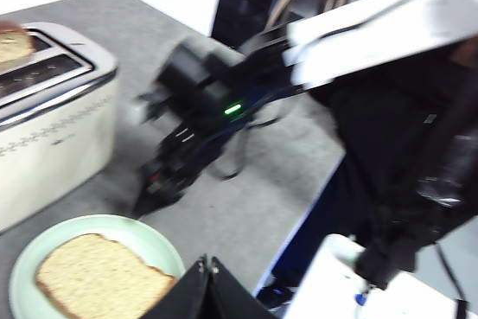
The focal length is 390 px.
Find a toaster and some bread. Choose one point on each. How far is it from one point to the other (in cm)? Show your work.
Toaster: at (17, 136), depth ≈ 41.0 cm
Bread: at (92, 277), depth ≈ 47.3 cm
Difference across the image ≈ 17.1 cm
Depth difference = 47.3 - 41.0 = 6.3 cm
Distance = √(difference across the image² + depth difference²) = √(17.1² + 6.3²) = 18.2 cm
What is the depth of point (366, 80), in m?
0.824
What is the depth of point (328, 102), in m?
0.933
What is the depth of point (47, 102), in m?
0.422
